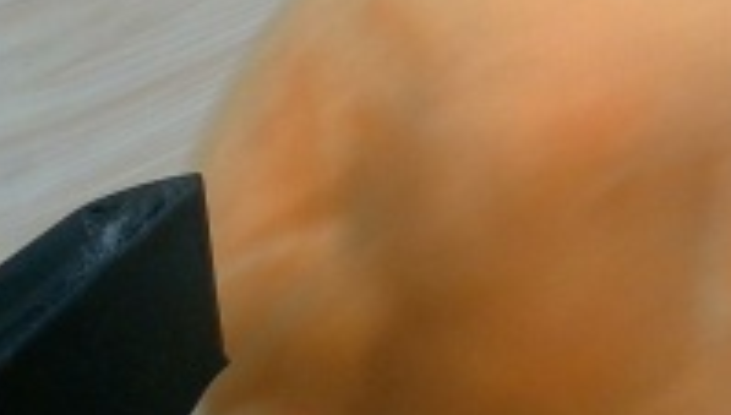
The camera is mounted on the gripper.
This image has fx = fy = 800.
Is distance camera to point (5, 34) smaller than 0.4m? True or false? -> True.
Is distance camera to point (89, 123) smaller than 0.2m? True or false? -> False.
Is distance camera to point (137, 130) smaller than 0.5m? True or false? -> True.
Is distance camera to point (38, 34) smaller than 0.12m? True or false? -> False.
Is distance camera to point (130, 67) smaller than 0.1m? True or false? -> False.
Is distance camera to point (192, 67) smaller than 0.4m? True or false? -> True.
